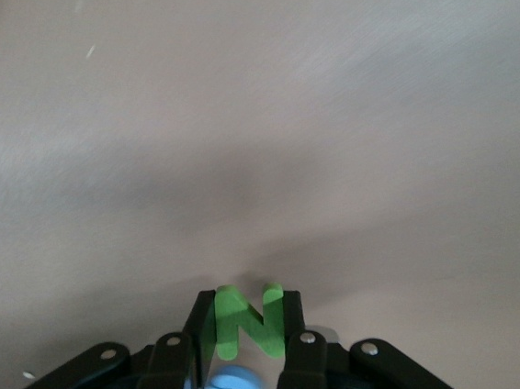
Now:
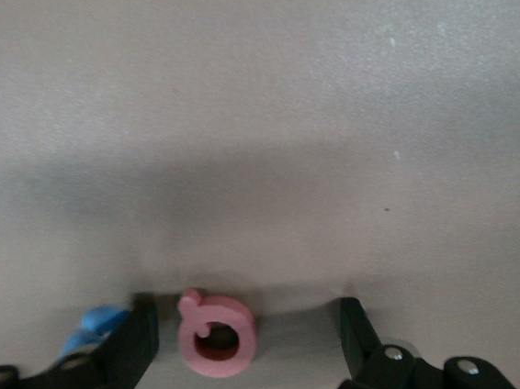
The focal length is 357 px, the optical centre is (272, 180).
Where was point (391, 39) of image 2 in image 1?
[444, 155]
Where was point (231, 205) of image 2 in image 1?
[333, 288]
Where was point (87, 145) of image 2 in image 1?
[218, 257]
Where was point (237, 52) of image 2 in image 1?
[329, 177]
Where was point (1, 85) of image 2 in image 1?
[147, 220]
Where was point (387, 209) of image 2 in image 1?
[450, 276]
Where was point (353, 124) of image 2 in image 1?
[420, 218]
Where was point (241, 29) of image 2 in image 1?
[331, 160]
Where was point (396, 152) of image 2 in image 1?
[454, 235]
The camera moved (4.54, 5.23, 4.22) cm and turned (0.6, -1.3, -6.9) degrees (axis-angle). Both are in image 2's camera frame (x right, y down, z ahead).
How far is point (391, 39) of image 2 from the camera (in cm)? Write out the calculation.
Same point in image 1: (444, 155)
Lens distortion: small
With the camera's turn undone = (444, 155) rotated by (-0.6, 1.3, 6.9) degrees = (456, 180)
Parallax in y = 180 - 39 = 141 px
Pixels from centre = 180 - 180 = 0 px
Depth = (focal length · move down - pixels from centre · move ahead) / parallax = (357 · 5.23 - 0 · 4.22) / 141 = (1867.11 - 0) / 141 = 1867.11 / 141 = 13.2 cm
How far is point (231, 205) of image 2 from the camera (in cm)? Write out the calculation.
Same point in image 1: (333, 288)
Lens distortion: small
With the camera's turn undone = (333, 288) rotated by (-0.6, 1.3, 6.9) degrees = (328, 300)
Parallax in x = 328 - 231 = 97 px
Pixels from centre = 328 - 272 = 56 px
Depth = (focal length · move right - pixels from centre · move ahead) / parallax = (357 · 4.54 - 56 · 4.22) / 97 = (1620.78 - 236.32) / 97 = 1384.46 / 97 = 14.3 cm
